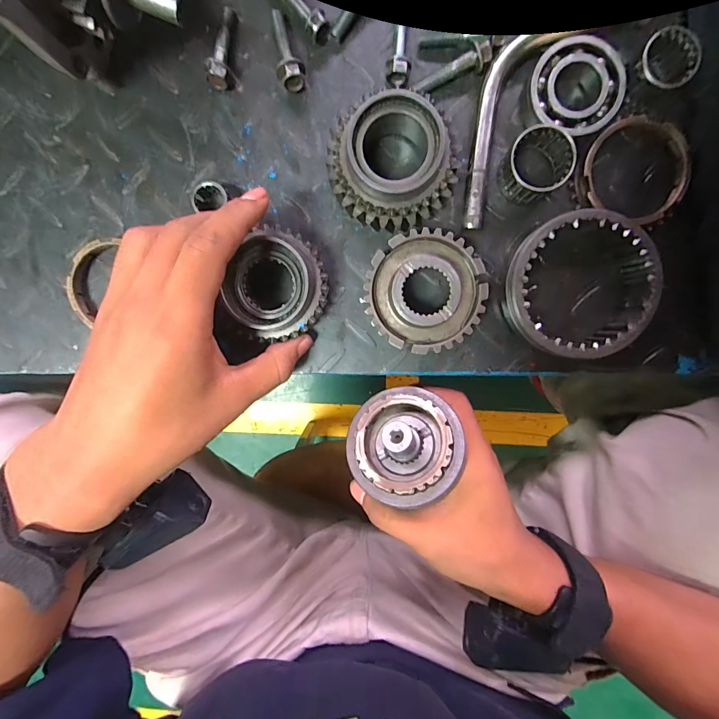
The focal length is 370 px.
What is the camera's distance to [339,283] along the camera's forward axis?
0.233 m

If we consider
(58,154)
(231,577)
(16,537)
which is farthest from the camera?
(231,577)

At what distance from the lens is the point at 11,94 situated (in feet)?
0.747

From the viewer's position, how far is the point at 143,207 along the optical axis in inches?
9.14

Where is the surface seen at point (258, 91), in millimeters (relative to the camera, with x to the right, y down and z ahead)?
(-61, -162, 224)

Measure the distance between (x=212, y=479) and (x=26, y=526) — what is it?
7.68 inches

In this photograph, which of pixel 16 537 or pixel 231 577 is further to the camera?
pixel 231 577

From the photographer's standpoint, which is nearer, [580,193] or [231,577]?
[580,193]

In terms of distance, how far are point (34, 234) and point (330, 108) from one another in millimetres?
204

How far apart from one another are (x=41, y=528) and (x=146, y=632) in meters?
0.189

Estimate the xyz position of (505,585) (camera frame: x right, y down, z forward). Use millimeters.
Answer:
(86, 133, 218)

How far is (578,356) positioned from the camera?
21.1cm

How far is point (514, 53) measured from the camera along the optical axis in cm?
20.5

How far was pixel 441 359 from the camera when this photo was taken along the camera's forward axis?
23.5 centimetres

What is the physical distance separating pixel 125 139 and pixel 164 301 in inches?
5.58

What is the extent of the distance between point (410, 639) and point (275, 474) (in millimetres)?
276

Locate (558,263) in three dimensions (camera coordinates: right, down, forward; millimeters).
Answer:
(121, -58, 225)

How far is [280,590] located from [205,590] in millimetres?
81

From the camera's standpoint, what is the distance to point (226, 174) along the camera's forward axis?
0.228 m

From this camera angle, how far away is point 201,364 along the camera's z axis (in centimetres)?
17.3

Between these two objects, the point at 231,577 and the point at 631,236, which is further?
the point at 231,577

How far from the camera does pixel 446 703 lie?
0.268 metres

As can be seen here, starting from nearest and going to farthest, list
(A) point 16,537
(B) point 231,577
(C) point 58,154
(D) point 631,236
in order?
(A) point 16,537 < (D) point 631,236 < (C) point 58,154 < (B) point 231,577
